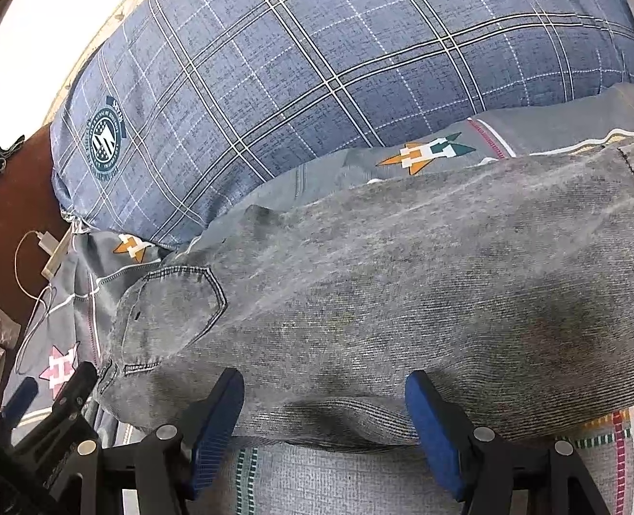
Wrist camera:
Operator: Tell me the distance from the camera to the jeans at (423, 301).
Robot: 5.6 inches
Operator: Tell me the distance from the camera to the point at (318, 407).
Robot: 5.4 inches
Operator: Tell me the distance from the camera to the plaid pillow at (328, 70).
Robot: 12.5 inches
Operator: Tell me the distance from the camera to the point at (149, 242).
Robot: 20.3 inches
